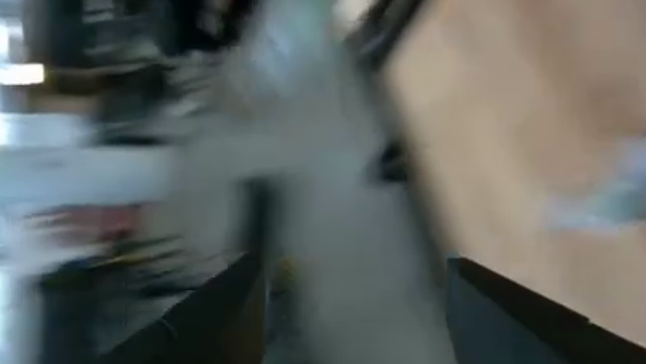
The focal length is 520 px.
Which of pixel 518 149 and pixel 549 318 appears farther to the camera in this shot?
pixel 518 149

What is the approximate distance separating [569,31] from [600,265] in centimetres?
22.3

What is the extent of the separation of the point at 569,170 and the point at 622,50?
0.115 m

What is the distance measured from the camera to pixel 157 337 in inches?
2.69

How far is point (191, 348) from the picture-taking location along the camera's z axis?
0.214 feet

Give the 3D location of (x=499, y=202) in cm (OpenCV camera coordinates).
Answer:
(19.6, 2.3, 58.3)

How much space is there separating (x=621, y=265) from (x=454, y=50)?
331mm

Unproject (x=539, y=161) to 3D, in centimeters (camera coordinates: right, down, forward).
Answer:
(21.9, -2.1, 53.2)

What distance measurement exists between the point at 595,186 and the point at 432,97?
27.9cm

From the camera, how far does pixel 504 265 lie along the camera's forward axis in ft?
1.887

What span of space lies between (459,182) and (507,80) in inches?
5.35

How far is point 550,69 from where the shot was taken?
1.714 ft

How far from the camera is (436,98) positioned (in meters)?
0.693

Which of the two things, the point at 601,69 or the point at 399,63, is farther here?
the point at 399,63

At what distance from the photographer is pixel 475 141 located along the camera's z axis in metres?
0.622

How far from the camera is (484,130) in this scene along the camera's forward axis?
608mm

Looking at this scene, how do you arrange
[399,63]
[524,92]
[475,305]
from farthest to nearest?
[399,63] → [524,92] → [475,305]

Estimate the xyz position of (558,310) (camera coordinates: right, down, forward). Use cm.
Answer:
(3.6, 2.0, 7.9)

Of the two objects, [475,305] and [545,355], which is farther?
[475,305]

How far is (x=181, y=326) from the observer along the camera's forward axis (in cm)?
7.2

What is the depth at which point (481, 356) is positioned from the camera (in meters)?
0.088

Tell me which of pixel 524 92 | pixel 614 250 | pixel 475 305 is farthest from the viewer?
pixel 524 92

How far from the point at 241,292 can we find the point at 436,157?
62.7 centimetres
